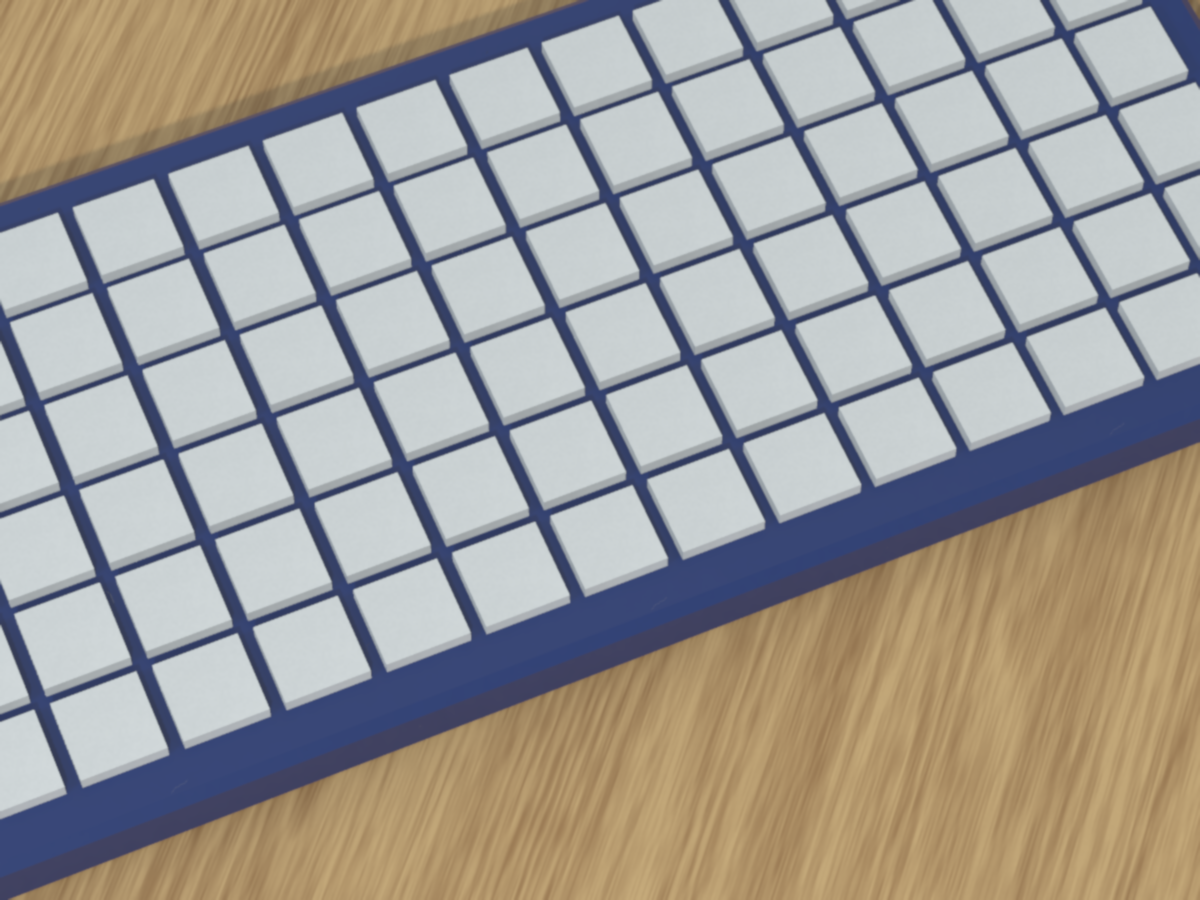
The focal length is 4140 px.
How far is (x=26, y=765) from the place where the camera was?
719 millimetres

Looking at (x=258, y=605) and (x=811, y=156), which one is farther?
(x=811, y=156)

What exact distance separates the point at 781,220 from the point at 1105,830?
0.130 metres

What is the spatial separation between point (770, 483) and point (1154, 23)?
12.6 cm

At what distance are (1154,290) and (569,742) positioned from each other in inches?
5.43

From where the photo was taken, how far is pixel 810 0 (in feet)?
2.613

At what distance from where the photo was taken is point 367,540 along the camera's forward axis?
740 mm

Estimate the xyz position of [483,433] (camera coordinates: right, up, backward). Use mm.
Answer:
(-21, 3, -754)

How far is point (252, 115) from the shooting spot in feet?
2.589

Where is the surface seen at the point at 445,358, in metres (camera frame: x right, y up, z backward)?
(-0.028, 0.017, -0.758)

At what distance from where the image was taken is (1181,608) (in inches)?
29.64

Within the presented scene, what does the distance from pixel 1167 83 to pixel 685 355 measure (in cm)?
11.0

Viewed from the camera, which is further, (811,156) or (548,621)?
(811,156)

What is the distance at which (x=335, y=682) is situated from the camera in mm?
727

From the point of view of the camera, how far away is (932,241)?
30.34 inches

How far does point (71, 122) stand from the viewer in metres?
0.803

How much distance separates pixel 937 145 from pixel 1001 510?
2.89 inches

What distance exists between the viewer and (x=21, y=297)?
2.508ft

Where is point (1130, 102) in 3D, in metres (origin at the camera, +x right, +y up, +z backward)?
(0.101, 0.066, -0.789)
